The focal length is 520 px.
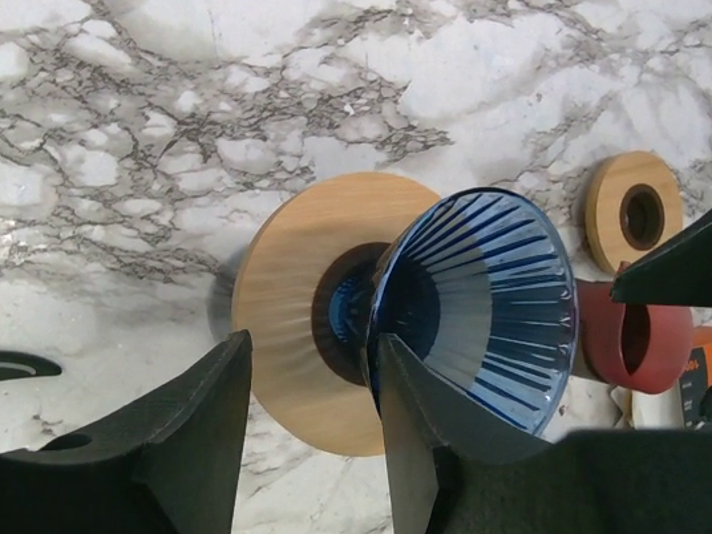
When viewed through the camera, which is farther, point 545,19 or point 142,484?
point 545,19

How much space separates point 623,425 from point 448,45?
1.233 ft

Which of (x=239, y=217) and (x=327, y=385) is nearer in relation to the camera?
(x=327, y=385)

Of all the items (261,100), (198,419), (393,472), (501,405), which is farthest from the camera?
(261,100)

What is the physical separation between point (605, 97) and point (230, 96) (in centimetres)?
35.5

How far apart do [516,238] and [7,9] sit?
0.296 m

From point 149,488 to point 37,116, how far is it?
0.951 feet

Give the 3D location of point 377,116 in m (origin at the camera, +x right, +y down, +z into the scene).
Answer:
(0.016, -0.110, 0.385)

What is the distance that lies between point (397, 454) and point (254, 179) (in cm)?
26.8

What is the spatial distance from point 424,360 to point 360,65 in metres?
0.241

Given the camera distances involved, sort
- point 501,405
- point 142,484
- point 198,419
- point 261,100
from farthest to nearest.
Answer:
point 261,100 > point 501,405 > point 198,419 > point 142,484

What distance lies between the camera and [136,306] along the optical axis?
309 mm

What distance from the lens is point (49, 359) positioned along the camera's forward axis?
287mm

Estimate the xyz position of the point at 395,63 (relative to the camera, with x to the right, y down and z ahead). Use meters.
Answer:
(0.029, -0.152, 0.392)

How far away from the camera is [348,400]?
214 mm

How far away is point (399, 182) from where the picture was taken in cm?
22.5

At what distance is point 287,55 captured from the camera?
35.3 centimetres

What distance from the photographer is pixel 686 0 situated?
55.1 cm

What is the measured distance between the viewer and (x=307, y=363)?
20.6cm

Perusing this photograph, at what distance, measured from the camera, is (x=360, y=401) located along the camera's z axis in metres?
0.216

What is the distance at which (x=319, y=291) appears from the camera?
208 millimetres

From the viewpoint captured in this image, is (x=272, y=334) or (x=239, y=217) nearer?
(x=272, y=334)

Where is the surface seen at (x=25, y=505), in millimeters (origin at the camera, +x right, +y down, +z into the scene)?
(-30, 22, 45)
